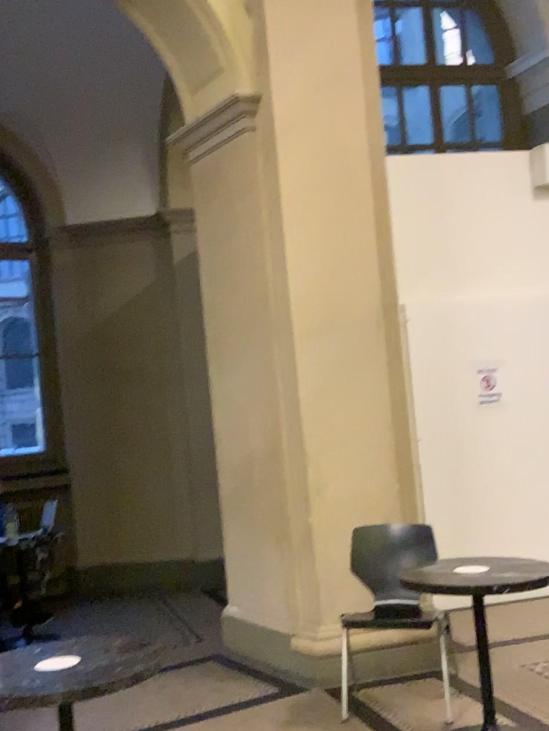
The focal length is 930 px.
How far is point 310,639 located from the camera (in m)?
4.78

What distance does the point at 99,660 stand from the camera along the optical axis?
2.83 meters

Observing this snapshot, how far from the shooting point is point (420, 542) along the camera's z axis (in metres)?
4.61

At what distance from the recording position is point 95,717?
438 cm

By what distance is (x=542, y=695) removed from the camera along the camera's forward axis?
170 inches

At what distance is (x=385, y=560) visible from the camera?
4.57 metres

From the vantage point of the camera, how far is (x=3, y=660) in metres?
2.86
